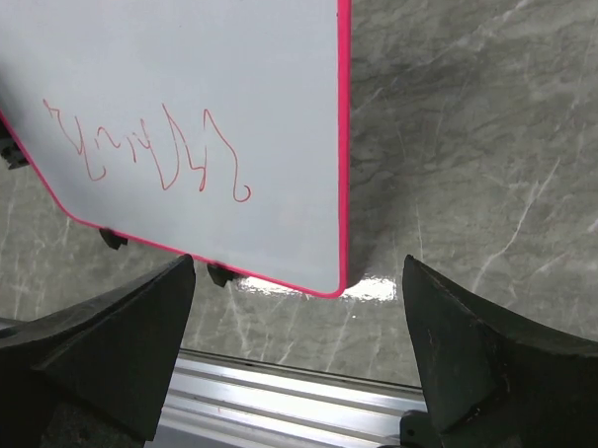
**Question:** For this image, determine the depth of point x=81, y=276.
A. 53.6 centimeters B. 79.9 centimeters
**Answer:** A.

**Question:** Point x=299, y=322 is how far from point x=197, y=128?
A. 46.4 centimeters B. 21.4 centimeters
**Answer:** B.

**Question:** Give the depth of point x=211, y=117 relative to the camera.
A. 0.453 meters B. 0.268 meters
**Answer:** B.

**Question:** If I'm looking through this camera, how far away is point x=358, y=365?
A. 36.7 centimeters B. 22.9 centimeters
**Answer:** A.

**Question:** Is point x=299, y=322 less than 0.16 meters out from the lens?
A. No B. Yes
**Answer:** A.

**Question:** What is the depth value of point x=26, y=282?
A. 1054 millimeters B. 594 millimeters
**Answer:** B.

